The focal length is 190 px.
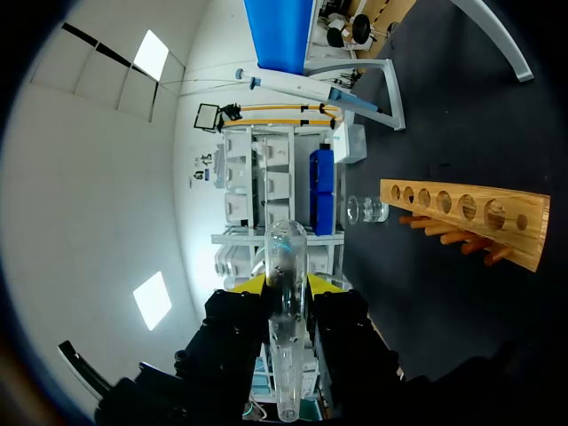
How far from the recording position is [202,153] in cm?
229.5

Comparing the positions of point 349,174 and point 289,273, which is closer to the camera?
point 289,273

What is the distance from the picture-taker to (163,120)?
192.8 centimetres

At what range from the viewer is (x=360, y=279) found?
53.4cm

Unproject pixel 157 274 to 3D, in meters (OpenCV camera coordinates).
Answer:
(-1.639, 0.848, 1.827)

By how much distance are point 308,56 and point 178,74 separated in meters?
1.976

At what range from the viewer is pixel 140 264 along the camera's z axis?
1591 millimetres

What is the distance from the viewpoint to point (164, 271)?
2.048m

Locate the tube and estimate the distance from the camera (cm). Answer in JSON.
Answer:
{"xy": [286, 327], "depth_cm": 11.1}

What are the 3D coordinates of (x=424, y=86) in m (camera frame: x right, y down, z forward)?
(0.223, -0.197, 0.195)

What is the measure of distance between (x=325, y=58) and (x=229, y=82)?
141.4 centimetres

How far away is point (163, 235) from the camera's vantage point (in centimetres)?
212.0

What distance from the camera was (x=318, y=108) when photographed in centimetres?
180.7

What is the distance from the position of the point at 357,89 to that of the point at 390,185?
431 millimetres

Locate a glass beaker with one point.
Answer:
(366, 210)

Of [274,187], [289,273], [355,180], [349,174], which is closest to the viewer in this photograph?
[289,273]

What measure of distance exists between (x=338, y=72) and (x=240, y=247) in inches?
107.55

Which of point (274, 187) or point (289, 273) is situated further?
point (274, 187)

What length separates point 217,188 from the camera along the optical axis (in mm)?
2363
